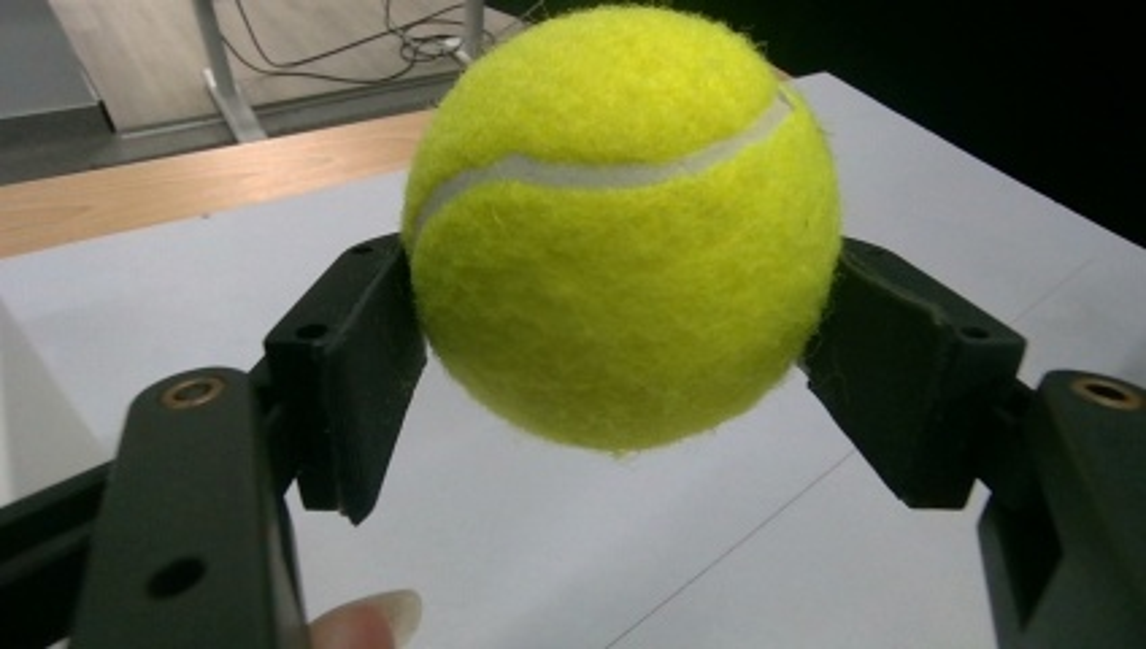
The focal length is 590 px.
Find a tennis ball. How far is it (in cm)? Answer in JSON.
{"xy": [623, 212], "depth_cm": 5.9}
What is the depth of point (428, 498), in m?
0.23
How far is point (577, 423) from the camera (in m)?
0.07
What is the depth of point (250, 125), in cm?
151.4
